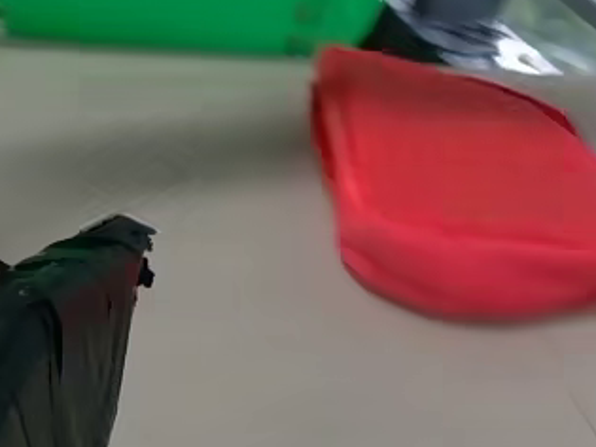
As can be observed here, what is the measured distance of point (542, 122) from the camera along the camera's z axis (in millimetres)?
504

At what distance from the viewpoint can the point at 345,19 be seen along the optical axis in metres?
0.568

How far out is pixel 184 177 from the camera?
1.328 feet

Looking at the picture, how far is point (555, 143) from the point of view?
1.593ft

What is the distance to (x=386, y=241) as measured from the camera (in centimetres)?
37.1

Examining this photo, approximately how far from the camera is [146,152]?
414 millimetres

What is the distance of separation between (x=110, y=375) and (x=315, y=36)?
50.0 cm

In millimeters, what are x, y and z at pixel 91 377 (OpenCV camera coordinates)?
(-23, 17, 84)

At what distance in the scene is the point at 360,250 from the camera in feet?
1.235

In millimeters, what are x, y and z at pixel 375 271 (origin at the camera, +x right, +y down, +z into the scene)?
(38, 24, 371)

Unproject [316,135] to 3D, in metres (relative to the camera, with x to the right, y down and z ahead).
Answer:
(0.012, -0.054, 0.463)

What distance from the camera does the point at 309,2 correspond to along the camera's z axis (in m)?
0.547

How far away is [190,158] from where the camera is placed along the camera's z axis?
419 mm
